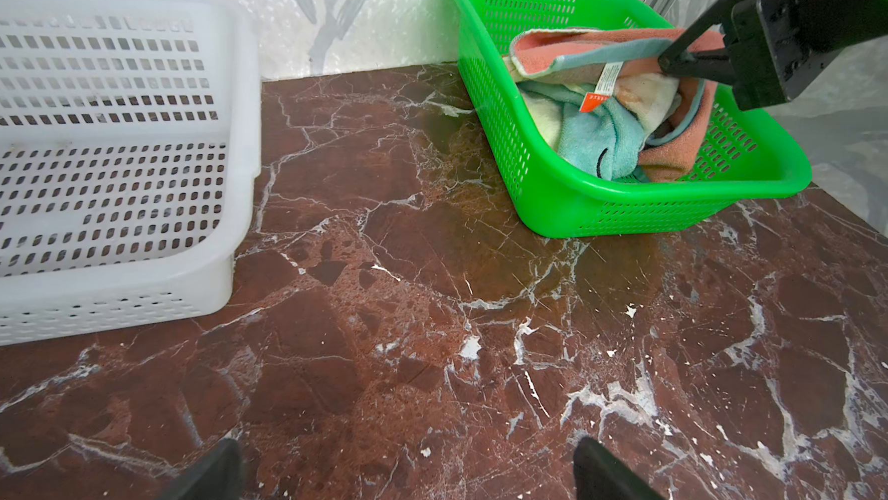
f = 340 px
Operator: To shove the green basket located at 753,163 toward the middle of the image, which side of it do you press on, right or left?
1) right
2) left
Robot: 1
Operator: As a diptych made by cutting this image in two, which panel shows the part of the white perforated basket located at 95,97, right or left?
1) left
2) right
Robot: 1
